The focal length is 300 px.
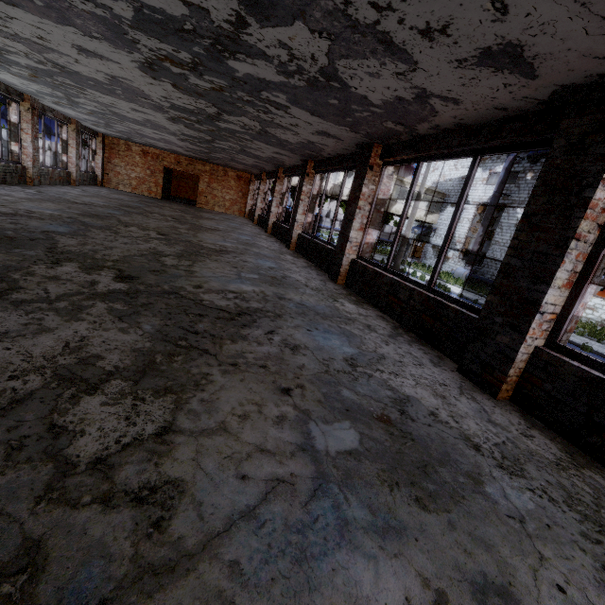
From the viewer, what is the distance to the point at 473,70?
3.06m

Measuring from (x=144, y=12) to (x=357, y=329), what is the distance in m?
4.72

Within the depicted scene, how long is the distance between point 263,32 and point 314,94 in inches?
59.3

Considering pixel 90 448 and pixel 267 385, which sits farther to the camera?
pixel 267 385

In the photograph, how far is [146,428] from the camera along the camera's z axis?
189 cm

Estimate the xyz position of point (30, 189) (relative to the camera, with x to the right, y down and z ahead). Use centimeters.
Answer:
(-984, -409, 1095)

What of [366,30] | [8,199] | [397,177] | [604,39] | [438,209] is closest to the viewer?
[604,39]

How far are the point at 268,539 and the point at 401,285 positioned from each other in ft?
15.3

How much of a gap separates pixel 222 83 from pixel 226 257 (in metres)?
3.51

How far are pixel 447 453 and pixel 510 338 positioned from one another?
66.9 inches

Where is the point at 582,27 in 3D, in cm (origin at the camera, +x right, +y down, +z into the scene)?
(206, -202, 222)

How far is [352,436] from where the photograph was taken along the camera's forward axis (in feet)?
7.43

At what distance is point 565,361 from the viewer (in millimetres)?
2980

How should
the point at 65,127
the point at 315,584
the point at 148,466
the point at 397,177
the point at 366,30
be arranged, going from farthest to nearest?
the point at 397,177, the point at 65,127, the point at 366,30, the point at 148,466, the point at 315,584

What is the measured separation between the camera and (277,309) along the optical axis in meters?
4.61

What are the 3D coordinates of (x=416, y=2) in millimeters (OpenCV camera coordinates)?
(888, -2339, 2357)

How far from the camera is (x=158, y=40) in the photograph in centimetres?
409

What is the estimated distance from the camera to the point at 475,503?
1.93m

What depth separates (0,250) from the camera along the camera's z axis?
14.2ft

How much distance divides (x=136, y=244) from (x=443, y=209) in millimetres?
31218

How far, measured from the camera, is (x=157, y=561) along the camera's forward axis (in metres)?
1.25

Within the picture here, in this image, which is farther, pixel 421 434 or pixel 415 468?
pixel 421 434
